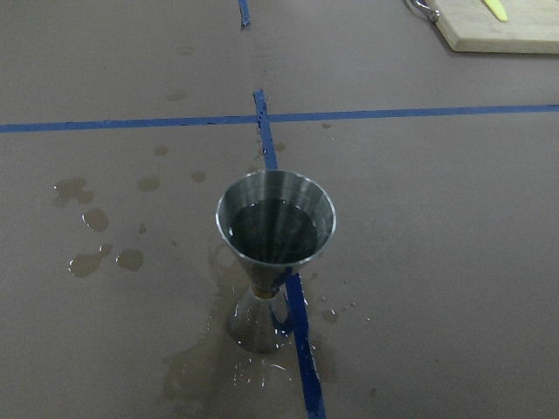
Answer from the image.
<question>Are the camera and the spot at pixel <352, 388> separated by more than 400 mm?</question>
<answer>No.</answer>
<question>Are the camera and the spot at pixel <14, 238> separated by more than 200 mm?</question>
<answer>Yes.</answer>
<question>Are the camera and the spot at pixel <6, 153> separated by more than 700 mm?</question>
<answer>No.</answer>
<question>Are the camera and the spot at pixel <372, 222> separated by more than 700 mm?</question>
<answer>No.</answer>
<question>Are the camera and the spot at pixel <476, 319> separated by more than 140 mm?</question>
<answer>Yes.</answer>
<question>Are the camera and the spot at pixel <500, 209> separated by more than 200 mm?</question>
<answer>Yes.</answer>
